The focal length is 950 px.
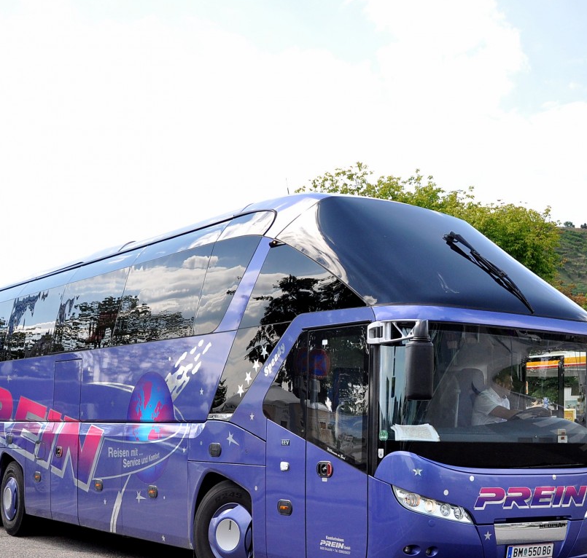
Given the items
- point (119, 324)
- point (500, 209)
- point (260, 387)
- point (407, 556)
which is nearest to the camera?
point (407, 556)

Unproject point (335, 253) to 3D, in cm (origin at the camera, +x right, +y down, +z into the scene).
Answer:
(36, -22, 822)

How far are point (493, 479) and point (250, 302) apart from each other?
9.55 ft

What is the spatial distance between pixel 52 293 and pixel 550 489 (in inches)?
327

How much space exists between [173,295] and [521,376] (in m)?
4.15

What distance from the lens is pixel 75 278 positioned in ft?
43.1

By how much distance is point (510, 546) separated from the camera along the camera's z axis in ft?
24.3

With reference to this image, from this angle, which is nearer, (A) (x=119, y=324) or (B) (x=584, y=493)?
(B) (x=584, y=493)

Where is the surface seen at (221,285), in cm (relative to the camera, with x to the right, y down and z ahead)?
(-73, 7, 959)

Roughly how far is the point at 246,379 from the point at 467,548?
2.63m

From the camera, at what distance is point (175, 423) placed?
9791 millimetres

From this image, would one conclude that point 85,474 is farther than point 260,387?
Yes

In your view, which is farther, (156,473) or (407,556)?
(156,473)

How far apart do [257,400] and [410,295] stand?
184 centimetres

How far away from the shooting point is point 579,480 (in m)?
7.84

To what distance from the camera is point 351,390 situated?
7673 millimetres

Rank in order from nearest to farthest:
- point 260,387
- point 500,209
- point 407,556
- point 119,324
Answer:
1. point 407,556
2. point 260,387
3. point 119,324
4. point 500,209

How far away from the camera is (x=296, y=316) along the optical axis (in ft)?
27.4

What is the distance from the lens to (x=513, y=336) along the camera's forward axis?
26.1ft

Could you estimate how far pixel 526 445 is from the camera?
766cm

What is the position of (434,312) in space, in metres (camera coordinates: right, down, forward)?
(1.12, 0.27, 7.53)

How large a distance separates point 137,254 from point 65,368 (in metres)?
1.94

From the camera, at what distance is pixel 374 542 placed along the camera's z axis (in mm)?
7237
